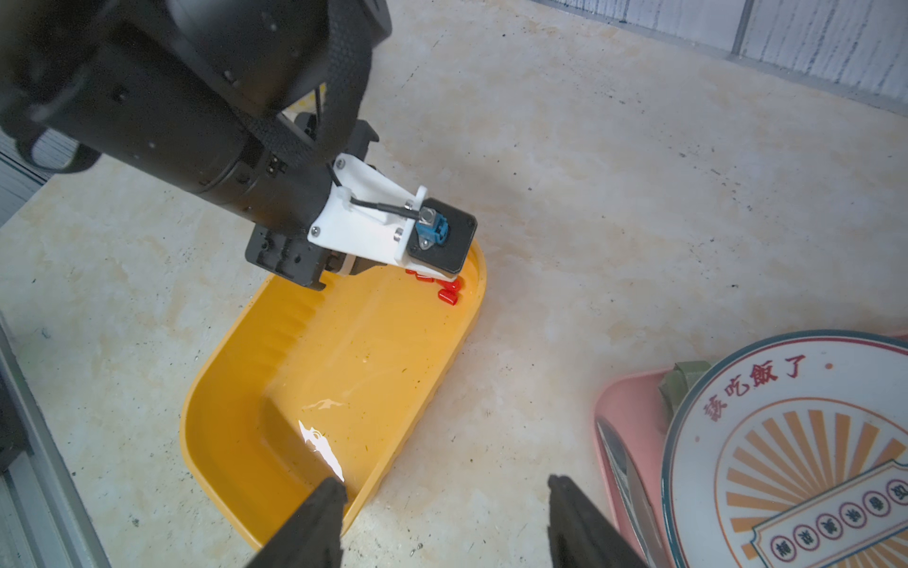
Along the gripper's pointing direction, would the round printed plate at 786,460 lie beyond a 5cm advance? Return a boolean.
True
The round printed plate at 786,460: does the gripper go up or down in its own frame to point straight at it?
Down.
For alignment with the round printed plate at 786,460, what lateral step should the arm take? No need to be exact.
21cm right.
